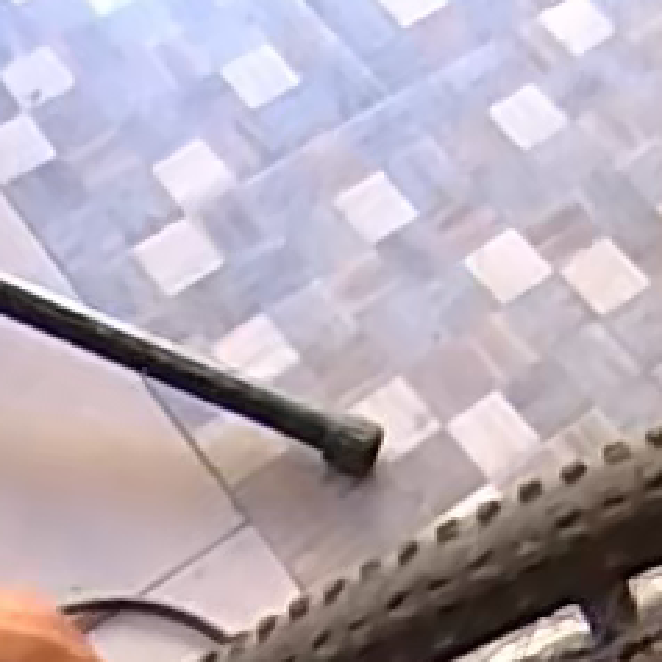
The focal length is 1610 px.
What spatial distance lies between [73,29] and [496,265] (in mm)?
512

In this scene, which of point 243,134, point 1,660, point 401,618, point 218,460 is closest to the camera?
point 1,660

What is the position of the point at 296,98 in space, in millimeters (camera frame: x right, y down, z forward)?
(-37, -244, 1678)

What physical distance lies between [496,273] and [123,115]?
413 mm

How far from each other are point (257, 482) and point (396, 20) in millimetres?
570

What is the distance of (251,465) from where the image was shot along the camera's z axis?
1465 mm

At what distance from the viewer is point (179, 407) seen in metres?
1.478

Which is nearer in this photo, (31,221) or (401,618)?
(401,618)

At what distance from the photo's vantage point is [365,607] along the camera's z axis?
77.3 cm

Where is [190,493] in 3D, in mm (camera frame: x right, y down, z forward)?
(-129, 149, 1501)

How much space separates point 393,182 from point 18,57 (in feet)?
1.339

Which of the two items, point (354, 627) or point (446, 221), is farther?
point (446, 221)

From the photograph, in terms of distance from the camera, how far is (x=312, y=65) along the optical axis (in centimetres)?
170.2

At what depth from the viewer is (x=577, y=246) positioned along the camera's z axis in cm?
159.3

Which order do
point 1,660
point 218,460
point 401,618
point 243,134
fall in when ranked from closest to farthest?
point 1,660 < point 401,618 < point 218,460 < point 243,134

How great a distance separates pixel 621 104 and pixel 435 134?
0.707ft

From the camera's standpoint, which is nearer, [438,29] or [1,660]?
[1,660]

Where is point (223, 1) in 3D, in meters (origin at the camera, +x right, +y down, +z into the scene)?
(-0.117, -0.360, 1.737)

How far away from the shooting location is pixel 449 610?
75.5 cm

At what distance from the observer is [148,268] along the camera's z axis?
5.157 ft

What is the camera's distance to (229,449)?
4.845 feet

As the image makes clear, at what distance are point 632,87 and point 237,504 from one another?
0.643 meters

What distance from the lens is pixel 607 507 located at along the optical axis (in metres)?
0.741
